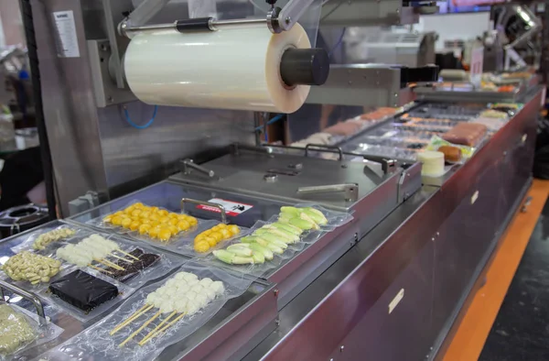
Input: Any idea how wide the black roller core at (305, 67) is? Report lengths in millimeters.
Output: 70
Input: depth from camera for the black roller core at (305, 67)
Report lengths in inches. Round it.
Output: 55
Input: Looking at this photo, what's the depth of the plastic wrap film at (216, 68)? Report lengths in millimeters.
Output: 1463
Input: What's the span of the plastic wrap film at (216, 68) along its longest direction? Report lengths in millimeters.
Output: 381
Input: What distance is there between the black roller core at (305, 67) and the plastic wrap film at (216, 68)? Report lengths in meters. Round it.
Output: 0.19
